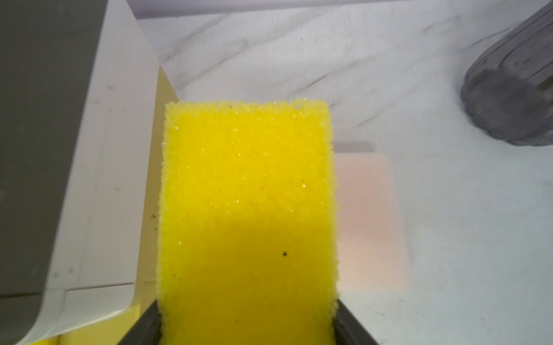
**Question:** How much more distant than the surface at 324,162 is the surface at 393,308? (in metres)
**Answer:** about 0.130 m

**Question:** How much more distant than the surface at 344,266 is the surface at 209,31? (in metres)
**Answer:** about 0.109 m

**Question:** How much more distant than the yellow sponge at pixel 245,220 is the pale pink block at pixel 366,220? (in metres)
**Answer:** about 0.135 m

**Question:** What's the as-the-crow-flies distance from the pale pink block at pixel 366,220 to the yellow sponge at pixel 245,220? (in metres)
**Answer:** about 0.162 m

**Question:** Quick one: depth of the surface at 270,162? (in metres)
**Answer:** about 0.094 m

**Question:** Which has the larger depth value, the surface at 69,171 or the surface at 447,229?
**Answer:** the surface at 447,229

